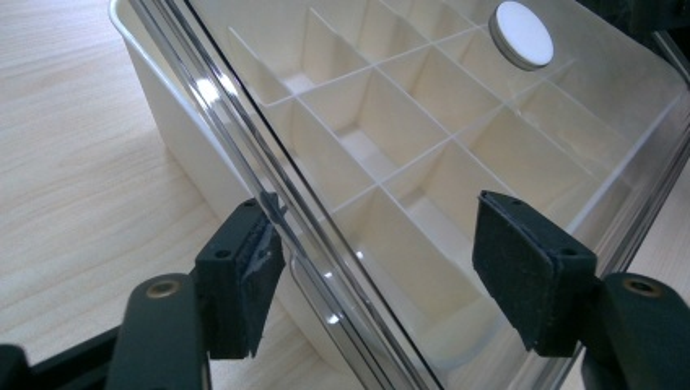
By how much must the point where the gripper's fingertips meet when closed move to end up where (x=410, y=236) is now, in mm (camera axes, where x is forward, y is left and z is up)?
(44, -20, -11)

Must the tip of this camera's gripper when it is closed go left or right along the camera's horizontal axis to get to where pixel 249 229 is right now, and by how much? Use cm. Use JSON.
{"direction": "left", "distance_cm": 3.1}

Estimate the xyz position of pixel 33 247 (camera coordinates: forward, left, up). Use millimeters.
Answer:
(157, 140, -24)

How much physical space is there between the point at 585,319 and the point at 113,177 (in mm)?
206

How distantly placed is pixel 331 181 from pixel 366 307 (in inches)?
4.38

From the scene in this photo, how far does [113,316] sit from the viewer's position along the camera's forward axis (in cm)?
15.0

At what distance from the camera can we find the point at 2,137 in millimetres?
181

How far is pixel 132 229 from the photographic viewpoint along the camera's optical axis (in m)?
0.171

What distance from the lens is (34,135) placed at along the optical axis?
186mm

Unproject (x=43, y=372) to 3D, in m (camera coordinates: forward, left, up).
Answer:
(0.055, 0.048, -0.028)

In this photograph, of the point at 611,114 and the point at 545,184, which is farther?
the point at 611,114

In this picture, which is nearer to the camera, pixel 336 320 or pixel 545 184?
pixel 336 320

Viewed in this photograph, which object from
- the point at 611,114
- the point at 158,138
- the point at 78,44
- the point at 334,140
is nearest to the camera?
the point at 334,140

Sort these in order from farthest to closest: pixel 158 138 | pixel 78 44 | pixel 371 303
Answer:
pixel 78 44 > pixel 158 138 > pixel 371 303

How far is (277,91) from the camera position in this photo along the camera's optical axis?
0.606 feet

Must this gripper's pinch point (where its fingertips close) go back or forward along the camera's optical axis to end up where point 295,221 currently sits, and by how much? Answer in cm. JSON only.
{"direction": "back", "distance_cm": 2.7}

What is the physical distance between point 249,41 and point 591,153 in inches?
9.26

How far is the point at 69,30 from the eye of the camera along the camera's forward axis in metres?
0.231

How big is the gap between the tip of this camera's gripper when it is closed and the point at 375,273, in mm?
77

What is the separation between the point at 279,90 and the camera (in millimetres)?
183

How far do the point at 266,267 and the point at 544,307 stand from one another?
5.9 centimetres

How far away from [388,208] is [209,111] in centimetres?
9.0

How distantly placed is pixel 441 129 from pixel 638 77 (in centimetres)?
16.2

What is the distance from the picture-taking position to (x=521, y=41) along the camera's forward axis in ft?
0.580

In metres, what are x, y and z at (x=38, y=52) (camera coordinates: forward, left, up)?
(0.216, 0.189, 0.088)

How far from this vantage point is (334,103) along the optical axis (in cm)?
20.6

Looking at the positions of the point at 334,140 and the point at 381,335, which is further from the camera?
the point at 334,140
